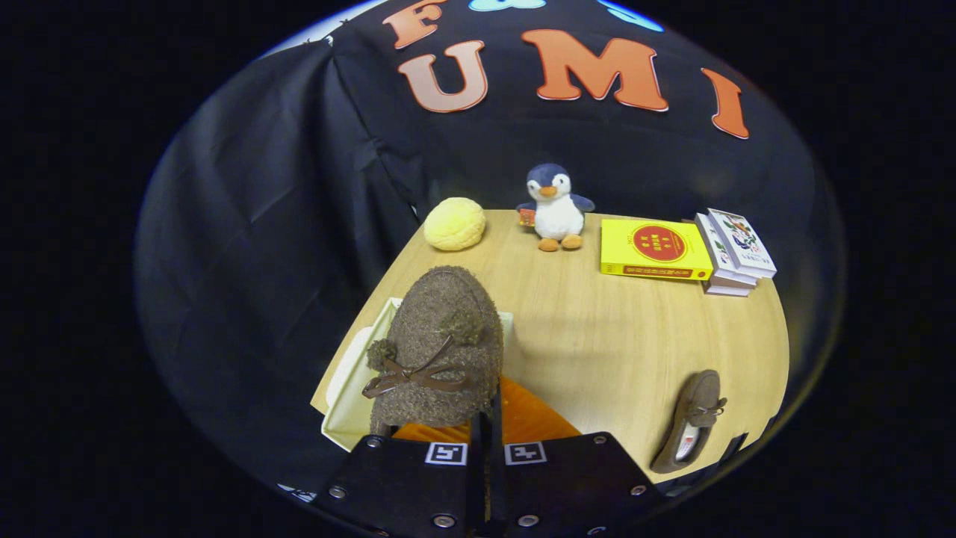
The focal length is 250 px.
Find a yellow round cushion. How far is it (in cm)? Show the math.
Position in the image: (452, 230)
Edge pixels: (423, 224), (485, 224)
Size in pixels = 485 - 423 = 62 px
Actual size ≈ 15.6 cm
Distance = focal length × actual size / size in pixels = 250 × 15.6 / 62 = 62.9 cm
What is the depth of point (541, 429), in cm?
8.1
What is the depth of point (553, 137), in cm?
58.3
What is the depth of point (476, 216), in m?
0.604
